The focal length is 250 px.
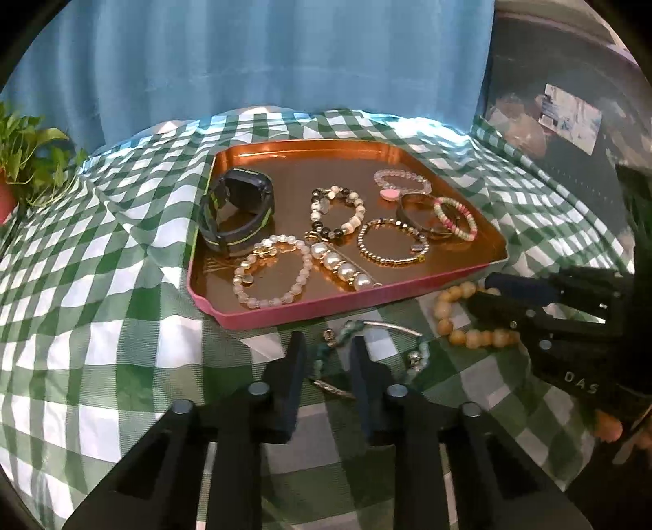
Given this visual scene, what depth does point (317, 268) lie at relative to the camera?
16.6 centimetres

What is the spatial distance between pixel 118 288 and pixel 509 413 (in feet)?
0.89

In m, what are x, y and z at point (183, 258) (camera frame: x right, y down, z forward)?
(-0.100, -0.012, 0.155)

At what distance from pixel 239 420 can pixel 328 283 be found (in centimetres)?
10.7

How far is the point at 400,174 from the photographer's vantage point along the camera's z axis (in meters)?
0.28

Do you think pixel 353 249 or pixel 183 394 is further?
pixel 353 249

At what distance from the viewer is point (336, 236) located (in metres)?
0.19

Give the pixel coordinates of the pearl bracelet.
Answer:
(342,265)

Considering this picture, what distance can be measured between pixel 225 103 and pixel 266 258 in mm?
437

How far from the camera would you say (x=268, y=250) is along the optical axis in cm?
17.0

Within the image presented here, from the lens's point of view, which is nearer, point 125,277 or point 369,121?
point 125,277

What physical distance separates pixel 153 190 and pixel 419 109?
0.53 metres

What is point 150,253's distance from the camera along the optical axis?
0.510 ft

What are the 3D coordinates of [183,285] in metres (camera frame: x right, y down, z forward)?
(-0.092, 0.006, 0.142)

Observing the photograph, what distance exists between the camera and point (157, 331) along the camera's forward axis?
120 mm

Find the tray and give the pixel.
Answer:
(261, 316)

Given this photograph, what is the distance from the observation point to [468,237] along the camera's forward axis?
195 millimetres

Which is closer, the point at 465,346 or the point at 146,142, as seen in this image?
the point at 465,346

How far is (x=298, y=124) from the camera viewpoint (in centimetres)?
39.0

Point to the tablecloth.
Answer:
(102,294)
